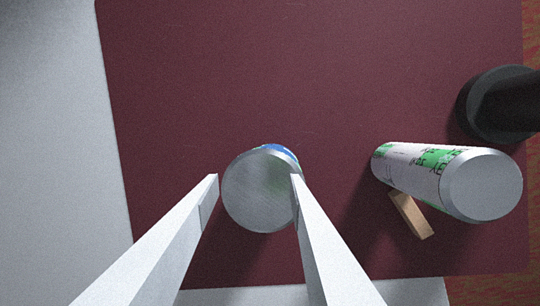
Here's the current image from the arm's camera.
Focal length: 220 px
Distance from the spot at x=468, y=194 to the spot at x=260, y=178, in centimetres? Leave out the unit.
15
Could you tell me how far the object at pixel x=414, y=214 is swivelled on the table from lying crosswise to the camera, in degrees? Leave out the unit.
56
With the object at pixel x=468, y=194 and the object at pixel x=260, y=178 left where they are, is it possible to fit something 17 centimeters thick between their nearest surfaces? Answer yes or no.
no
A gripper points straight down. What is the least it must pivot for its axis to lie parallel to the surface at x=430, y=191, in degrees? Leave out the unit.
0
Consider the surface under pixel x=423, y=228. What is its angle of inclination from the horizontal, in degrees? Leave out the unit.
0
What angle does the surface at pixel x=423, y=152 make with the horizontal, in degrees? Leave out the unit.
90
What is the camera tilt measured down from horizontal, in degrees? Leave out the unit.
83
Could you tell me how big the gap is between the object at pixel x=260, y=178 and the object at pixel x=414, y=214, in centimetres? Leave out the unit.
11
